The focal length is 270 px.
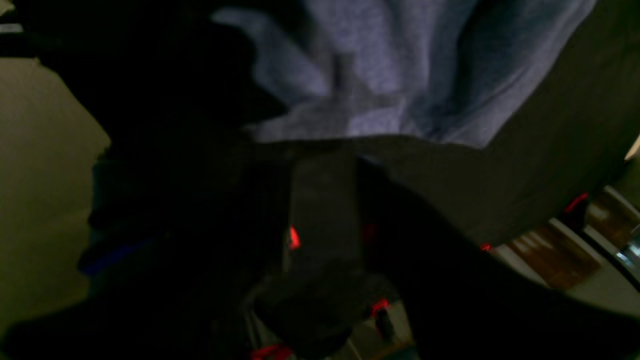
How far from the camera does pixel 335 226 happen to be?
261mm

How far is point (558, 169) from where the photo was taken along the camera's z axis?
0.42 m

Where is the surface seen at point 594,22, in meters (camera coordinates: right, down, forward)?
(0.209, -0.121, 0.205)

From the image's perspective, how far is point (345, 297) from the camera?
38.4 centimetres

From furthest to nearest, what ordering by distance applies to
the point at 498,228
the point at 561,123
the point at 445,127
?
the point at 498,228 → the point at 561,123 → the point at 445,127

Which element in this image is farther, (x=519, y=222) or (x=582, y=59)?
(x=519, y=222)

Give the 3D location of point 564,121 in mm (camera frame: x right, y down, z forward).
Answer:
(275, -66, 307)

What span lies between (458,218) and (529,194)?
0.16 m

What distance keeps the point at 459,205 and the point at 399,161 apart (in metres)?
0.17

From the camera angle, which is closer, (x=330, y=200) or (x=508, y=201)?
(x=330, y=200)

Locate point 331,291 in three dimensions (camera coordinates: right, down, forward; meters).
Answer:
(0.014, 0.147, 0.361)

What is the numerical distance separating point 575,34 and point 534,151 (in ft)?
0.52

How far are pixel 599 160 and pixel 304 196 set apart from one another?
57.8 cm

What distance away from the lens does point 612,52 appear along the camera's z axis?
0.809ft

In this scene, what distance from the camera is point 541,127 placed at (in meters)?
0.29

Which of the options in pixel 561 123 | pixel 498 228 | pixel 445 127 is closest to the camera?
pixel 445 127

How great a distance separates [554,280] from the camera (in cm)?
150.1

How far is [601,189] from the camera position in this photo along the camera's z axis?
0.66 m

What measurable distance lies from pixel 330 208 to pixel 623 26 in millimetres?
290

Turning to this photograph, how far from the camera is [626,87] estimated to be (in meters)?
0.32

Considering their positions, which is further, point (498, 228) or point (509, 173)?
point (498, 228)

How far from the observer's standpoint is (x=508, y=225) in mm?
521

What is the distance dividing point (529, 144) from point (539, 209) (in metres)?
0.30
